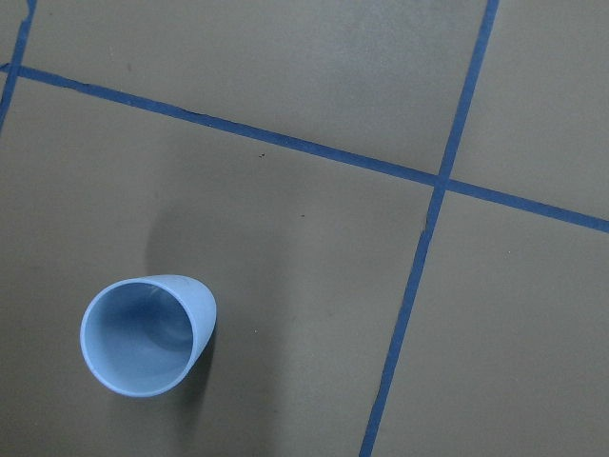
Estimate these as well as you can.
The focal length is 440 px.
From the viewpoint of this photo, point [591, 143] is 38.0 cm away.
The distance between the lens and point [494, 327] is 38.4 cm.
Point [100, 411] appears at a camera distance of 39.7 cm.
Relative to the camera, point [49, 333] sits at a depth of 39.8 cm.
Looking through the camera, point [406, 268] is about 38.6 cm away.
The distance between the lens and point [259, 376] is 39.1 cm.
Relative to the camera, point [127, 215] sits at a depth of 39.5 cm.
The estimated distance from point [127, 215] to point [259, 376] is 18.6 cm.
